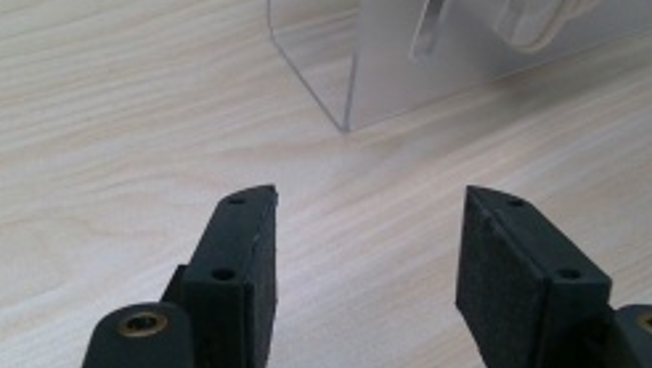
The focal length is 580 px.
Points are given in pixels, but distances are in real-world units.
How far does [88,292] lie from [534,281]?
138 millimetres

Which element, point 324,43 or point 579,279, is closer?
point 579,279

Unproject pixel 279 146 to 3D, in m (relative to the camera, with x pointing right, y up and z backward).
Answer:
(-0.017, 0.013, -0.215)

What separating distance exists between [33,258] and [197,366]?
0.127 meters

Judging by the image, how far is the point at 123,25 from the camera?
25.3 centimetres

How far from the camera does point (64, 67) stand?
0.233 m

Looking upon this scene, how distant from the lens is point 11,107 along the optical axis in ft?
0.712

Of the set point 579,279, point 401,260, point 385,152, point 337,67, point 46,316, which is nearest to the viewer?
point 579,279

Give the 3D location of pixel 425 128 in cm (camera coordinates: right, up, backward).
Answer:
(3.9, 2.1, -22.7)

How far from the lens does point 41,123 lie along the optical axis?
0.213 metres

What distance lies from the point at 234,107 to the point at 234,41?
0.040m

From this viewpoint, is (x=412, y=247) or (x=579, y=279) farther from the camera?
(x=412, y=247)

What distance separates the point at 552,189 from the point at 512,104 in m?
0.045

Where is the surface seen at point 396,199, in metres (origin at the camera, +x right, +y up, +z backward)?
(0.025, -0.006, -0.203)

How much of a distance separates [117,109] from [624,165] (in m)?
0.196

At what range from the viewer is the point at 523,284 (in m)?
0.082

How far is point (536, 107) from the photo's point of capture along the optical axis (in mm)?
241

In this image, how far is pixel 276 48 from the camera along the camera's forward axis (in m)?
0.251

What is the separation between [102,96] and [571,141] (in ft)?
0.603

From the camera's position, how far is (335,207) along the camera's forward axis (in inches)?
7.85

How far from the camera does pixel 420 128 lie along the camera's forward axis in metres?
0.227

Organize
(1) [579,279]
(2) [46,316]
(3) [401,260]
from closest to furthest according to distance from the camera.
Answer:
(1) [579,279] → (2) [46,316] → (3) [401,260]
